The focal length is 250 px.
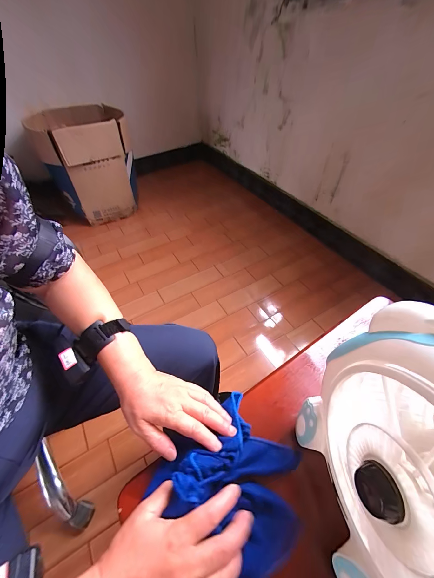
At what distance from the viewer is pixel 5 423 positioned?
301mm

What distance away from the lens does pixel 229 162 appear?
5.815 ft

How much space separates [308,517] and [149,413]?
0.249 m

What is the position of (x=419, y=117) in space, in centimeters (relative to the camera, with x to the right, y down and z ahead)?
(76.6, -64.8, 94.3)

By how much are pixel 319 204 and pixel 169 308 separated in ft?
3.166

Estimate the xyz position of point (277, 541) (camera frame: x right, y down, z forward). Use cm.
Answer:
(6.6, 27.8, 27.1)

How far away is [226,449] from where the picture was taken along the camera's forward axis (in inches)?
12.02

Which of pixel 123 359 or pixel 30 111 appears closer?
pixel 123 359

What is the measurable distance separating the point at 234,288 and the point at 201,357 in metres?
0.697

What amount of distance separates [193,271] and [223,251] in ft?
0.662

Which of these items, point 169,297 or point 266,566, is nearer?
point 266,566

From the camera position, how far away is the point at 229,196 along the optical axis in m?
1.743

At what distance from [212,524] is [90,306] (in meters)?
0.289

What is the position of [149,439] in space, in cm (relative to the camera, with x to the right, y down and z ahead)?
(-8.5, 18.8, 30.8)

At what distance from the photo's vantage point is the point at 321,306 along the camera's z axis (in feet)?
3.664

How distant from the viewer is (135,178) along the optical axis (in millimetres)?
1504

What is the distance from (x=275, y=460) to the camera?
317 mm

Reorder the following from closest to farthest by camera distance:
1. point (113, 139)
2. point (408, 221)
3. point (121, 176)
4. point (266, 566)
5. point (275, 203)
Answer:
point (266, 566), point (408, 221), point (113, 139), point (121, 176), point (275, 203)

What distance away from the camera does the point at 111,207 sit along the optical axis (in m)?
1.431

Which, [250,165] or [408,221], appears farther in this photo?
[250,165]

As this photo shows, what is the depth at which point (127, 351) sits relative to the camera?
347 mm

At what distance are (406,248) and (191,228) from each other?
1.091 metres

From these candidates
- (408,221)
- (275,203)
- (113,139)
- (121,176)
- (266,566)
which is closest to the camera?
(266,566)
